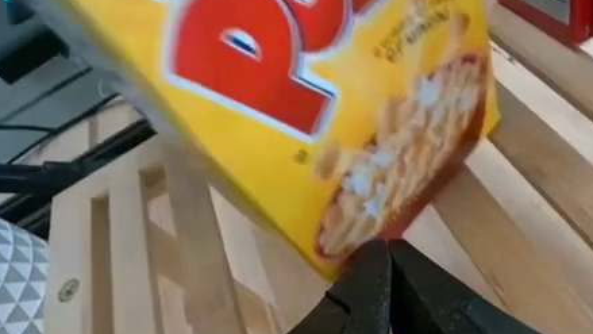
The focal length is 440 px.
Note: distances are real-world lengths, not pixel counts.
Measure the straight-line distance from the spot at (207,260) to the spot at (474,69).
approximately 4.0 inches
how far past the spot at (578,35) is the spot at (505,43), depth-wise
approximately 0.9 inches
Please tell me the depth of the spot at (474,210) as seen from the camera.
approximately 4.6 inches
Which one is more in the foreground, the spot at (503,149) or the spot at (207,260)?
the spot at (503,149)
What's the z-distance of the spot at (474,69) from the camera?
approximately 4.3 inches
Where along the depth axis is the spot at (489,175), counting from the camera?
approximately 4.8 inches
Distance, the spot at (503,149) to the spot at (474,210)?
approximately 0.9 inches
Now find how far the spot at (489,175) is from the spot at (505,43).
approximately 2.2 inches
